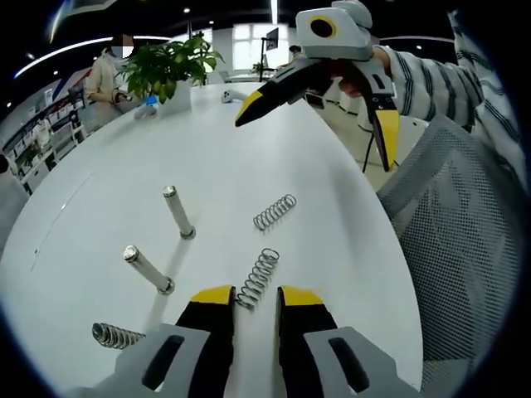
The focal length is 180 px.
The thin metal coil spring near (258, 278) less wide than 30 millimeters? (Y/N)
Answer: Y
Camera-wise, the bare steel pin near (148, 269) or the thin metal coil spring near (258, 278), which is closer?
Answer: Looks like the bare steel pin.
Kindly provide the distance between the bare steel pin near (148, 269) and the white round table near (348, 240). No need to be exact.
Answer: 180 millimeters
